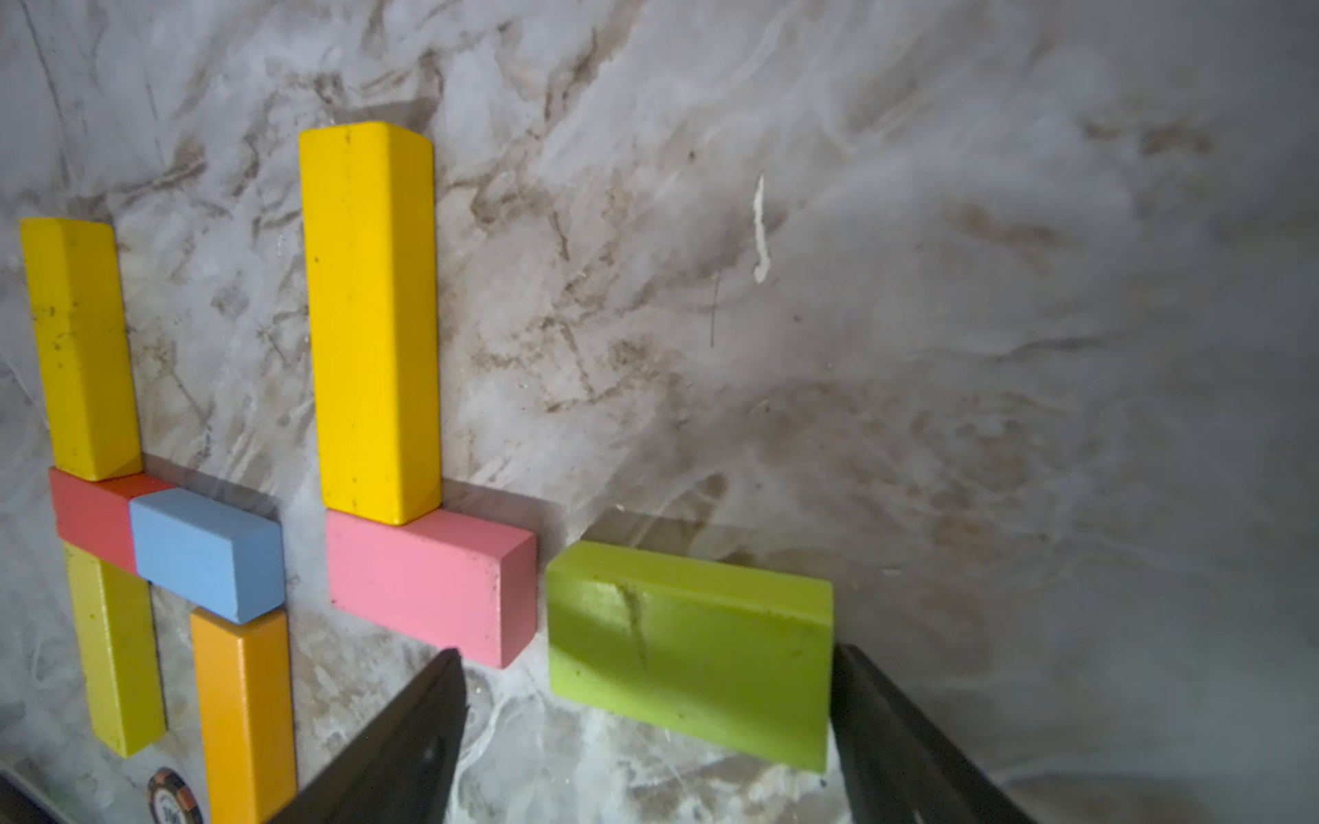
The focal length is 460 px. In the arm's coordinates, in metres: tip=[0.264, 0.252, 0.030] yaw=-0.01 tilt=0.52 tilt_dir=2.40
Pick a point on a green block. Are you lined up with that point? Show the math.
Green block: pixel (689, 643)
Where the gripper would land: (653, 672)
Offset right in the picture ≈ 0.008 m
Offset up in the picture ≈ 0.008 m
Picture right, in the arm's axes = (cos(yaw), sin(yaw)) = (cos(-0.01), sin(-0.01)) = (1.000, -0.010)
Picture up, in the arm's axes = (-sin(yaw), cos(yaw)) = (0.010, 1.000)
Move = offset right × picture right + offset up × picture up = 0.008 × (1.000, -0.010) + 0.008 × (0.010, 1.000) = (0.008, 0.008) m
Goal = tip + move = (0.264, 0.252) + (0.008, 0.008) = (0.272, 0.260) m
Distance to move = √(0.008² + 0.008²) = 0.011 m
Lined up (within 0.02 m)? 0.011 < 0.02, so yes
